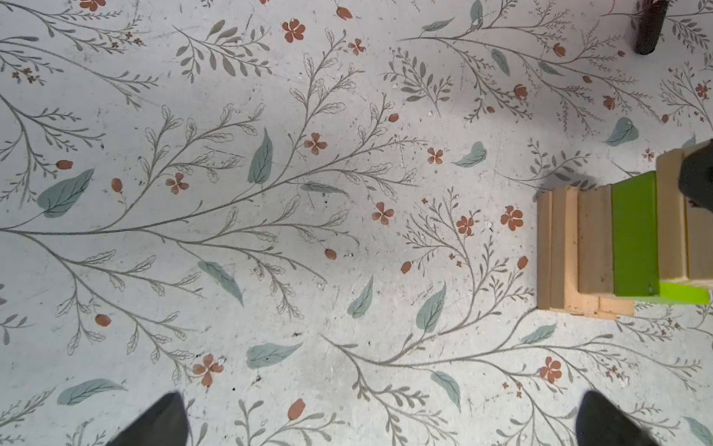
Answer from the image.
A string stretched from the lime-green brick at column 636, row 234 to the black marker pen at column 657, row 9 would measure 22.7 cm.
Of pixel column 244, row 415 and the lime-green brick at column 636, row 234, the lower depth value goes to the lime-green brick at column 636, row 234.
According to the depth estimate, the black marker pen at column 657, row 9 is 30.3 cm from the camera.
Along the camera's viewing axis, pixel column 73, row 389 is 22.7 cm out.
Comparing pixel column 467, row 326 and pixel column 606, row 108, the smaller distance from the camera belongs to pixel column 467, row 326.
